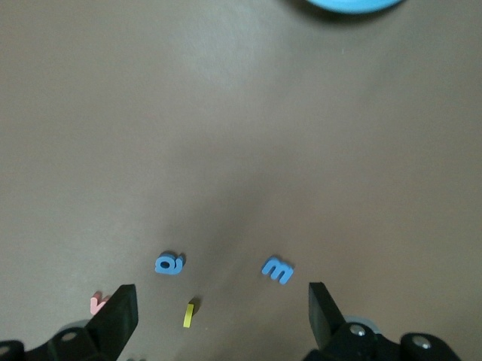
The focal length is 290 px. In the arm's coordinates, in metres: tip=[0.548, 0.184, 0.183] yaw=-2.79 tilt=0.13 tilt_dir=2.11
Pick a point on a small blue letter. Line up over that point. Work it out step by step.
Small blue letter: pixel (282, 267)
Where the gripper would land: (228, 194)
Gap right in the image ≈ 0.066 m
Gap up in the image ≈ -0.094 m
Image right, in the arm's axes = (cos(yaw), sin(yaw)) = (cos(-2.79), sin(-2.79)) = (-0.939, -0.344)
Image up, in the arm's axes = (-sin(yaw), cos(yaw)) = (0.344, -0.939)
Move = gap right * image right + gap up * image up = 0.066 * (-0.939, -0.344) + (-0.094) * (0.344, -0.939) = (-0.094, 0.066) m
New position = tip + move = (0.548, 0.184) + (-0.094, 0.066) = (0.454, 0.250) m
Length of the move = sqrt((-0.094)^2 + 0.066^2) = 0.115 m
Lined up before the move (within 0.02 m)? 0.115 >= 0.02, so no
